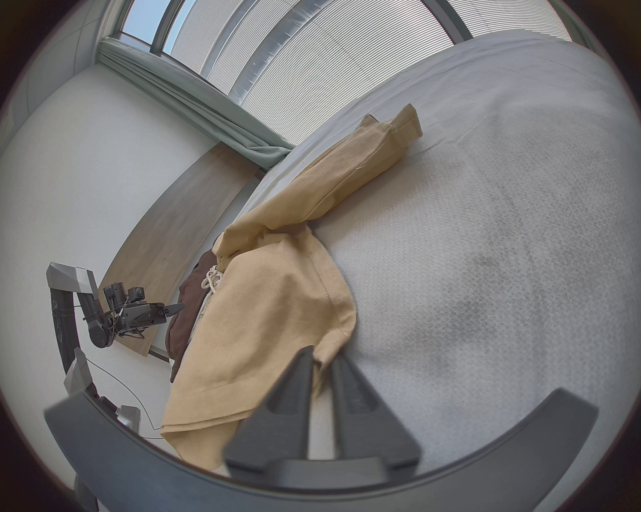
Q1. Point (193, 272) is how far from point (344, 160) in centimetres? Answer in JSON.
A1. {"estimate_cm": 60.1}

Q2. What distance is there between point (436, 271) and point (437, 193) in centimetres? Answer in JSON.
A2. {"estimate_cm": 5.0}

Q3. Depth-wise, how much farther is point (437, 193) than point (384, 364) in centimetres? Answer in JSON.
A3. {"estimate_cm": 2.2}

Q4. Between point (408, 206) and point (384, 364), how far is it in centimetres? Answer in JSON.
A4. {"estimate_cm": 8.9}

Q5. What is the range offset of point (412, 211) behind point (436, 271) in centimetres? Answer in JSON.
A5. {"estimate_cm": 2.6}

